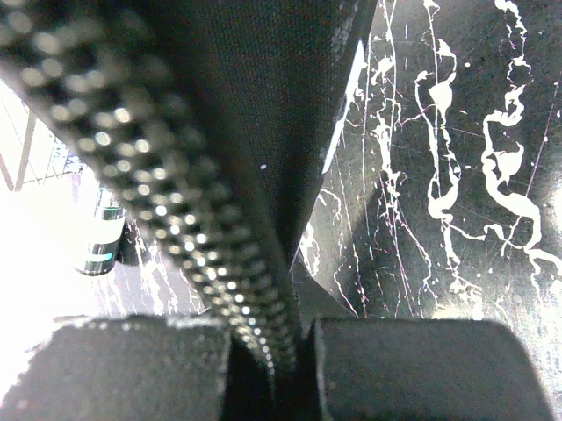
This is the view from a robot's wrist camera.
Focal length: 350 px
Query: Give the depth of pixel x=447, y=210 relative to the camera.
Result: 241 millimeters
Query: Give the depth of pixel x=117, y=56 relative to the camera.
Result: 36 millimeters
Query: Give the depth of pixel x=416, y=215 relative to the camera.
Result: 255 millimeters
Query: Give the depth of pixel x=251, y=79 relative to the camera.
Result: 87 millimeters
